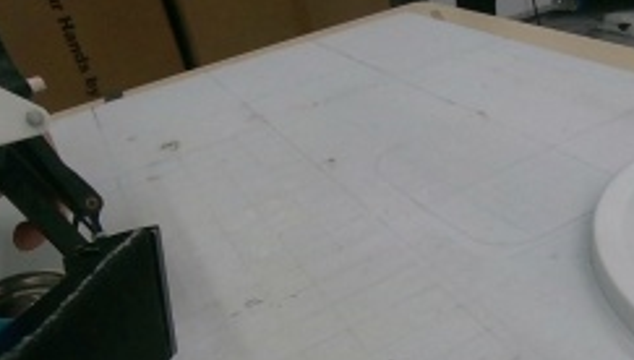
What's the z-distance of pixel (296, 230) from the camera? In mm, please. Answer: 334 millimeters.
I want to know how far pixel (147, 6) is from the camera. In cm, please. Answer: 190.0 centimeters.
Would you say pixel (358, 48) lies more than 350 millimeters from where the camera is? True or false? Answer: True.
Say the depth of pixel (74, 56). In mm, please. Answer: 1881 millimeters.
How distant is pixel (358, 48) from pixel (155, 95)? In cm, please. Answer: 22.0 centimeters.
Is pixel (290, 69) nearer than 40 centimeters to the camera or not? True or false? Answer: False.
